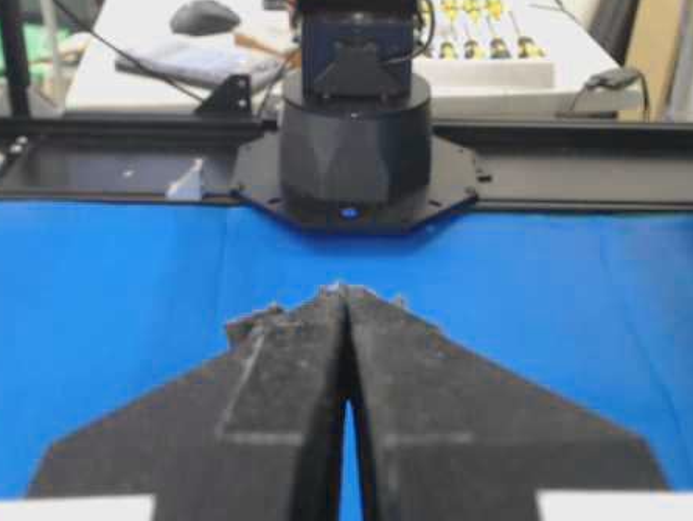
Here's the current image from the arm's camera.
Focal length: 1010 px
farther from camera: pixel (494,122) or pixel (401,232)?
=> pixel (494,122)
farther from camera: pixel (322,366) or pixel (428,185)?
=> pixel (428,185)
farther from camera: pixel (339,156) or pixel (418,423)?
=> pixel (339,156)
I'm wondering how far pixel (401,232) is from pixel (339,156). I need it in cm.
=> 6.9
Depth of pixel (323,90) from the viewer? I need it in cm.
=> 70.3
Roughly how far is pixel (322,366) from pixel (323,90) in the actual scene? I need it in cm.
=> 60.3
